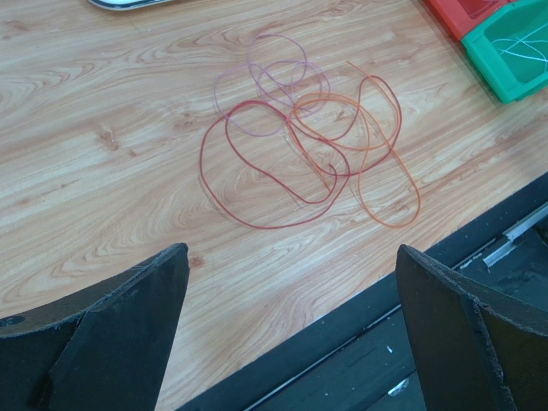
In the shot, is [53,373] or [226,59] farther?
[226,59]

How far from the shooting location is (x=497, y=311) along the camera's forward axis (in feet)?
0.26

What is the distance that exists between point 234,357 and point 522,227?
40.7 centimetres

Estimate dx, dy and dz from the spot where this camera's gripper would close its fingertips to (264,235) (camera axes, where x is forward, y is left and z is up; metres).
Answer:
(0.266, 0.018, -0.013)

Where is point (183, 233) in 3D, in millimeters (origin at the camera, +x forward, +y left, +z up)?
(401, 96, -30)

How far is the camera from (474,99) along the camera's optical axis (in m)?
0.54

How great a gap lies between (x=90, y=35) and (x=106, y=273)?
0.964 ft

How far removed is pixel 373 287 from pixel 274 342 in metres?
0.13

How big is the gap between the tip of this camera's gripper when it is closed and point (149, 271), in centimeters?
5.8

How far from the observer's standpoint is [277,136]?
18.13 inches

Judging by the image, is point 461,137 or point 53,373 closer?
point 53,373

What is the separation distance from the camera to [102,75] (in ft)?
1.47

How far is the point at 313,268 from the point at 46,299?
264 mm

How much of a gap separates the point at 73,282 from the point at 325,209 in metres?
0.27

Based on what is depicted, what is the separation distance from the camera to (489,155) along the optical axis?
51.1cm

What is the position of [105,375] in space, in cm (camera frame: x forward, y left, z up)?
(8.5, 3.8, -3.9)

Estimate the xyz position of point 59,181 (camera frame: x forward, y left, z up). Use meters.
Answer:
(0.397, 0.223, 0.025)

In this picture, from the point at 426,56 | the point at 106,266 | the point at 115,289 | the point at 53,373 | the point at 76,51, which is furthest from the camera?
the point at 426,56

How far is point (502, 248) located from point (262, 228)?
31.2 centimetres

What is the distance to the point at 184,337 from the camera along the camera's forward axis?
36.6cm

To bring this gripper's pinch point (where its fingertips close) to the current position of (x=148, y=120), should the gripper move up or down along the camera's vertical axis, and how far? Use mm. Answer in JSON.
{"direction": "up", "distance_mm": 118}

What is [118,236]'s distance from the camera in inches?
15.27

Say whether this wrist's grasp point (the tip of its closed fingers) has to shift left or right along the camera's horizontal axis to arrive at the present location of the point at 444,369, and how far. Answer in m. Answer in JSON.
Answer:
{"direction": "right", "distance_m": 0.039}

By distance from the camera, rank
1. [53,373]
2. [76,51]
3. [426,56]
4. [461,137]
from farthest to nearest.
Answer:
1. [426,56]
2. [461,137]
3. [76,51]
4. [53,373]

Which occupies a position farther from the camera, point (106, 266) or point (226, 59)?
point (226, 59)

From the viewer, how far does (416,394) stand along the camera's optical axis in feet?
1.23

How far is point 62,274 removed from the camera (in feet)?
1.21
